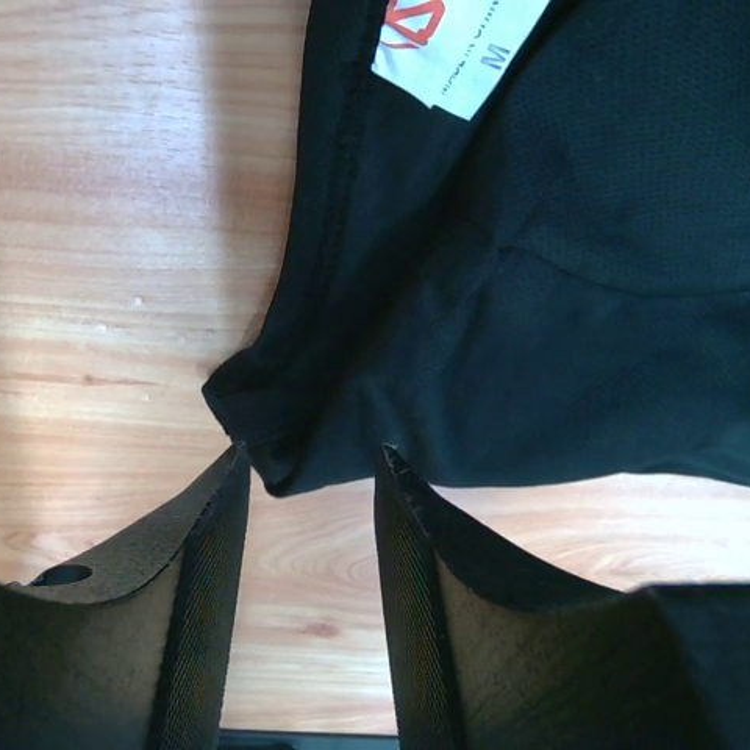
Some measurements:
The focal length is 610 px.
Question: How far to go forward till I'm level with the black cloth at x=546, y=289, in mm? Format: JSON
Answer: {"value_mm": 30}

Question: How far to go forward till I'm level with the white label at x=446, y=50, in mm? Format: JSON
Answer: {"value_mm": 35}

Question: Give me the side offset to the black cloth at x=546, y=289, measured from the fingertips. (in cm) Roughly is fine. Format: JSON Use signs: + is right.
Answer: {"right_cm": 6}

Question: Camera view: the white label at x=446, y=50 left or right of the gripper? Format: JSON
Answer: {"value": "right"}

